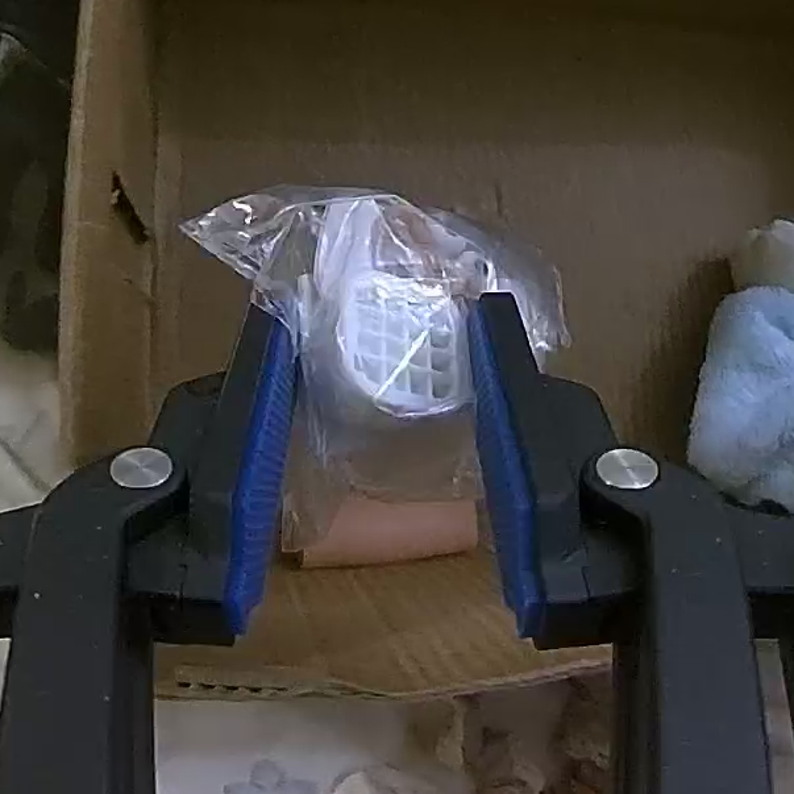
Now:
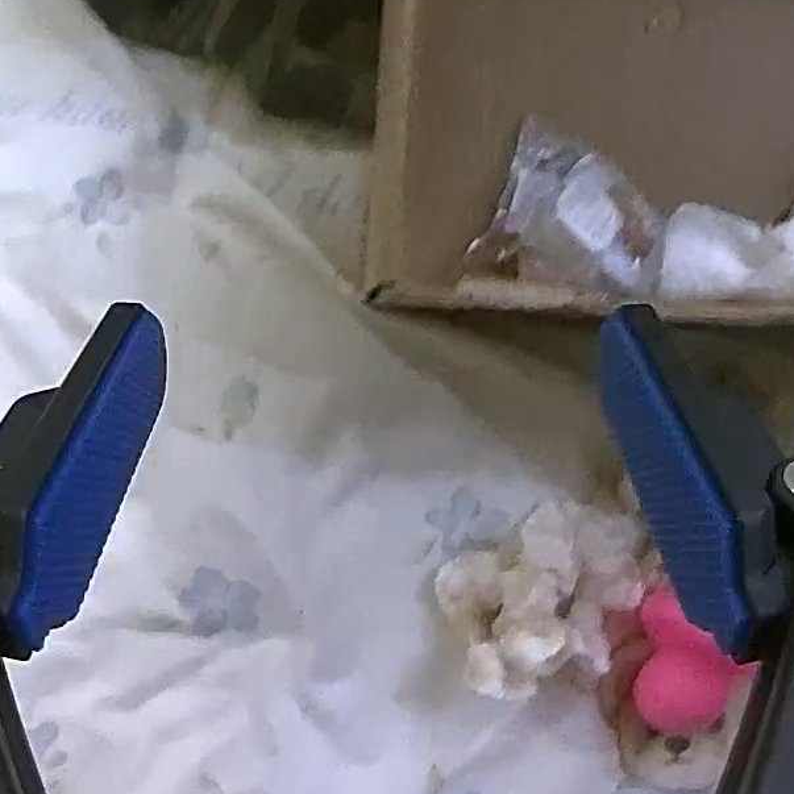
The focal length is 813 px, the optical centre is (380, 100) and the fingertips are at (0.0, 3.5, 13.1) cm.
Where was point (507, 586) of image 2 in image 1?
out of view
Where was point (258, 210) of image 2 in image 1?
[3, 470]
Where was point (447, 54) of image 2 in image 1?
[210, 271]
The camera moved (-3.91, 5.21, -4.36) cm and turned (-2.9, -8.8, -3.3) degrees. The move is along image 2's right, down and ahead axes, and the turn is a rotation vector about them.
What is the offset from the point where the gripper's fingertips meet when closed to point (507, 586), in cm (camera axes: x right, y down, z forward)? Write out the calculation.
Match in image 1: out of view, so can't triangulate
Estimated depth: about 18.9 cm
Right of the camera: about 3.4 cm
Down from the camera: about 13.1 cm
Offset = (right, down, depth) - fingertips = (3.4, 13.1, 18.9) - (0.0, 3.5, 13.1) = (3.4, 9.6, 5.8) cm
Between the fingers? no
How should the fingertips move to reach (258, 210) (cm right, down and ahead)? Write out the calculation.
Match in image 1: (3, 470)
Lens distortion: too large to triangulate
Estimated depth: about 25.2 cm
Right of the camera = (x - centre x) * depth / focal length = (258 - 380) * 25.2 / 813 = -3.8 cm
Down from the camera = (y - centre y) * depth / focal length = (210 - 100) * 25.2 / 813 = 3.4 cm
Offset = (right, down, depth) - fingertips = (-3.8, 3.4, 25.2) - (0.0, 3.5, 13.1) = (-3.8, -0.1, 12.1) cm
Between the fingers? no
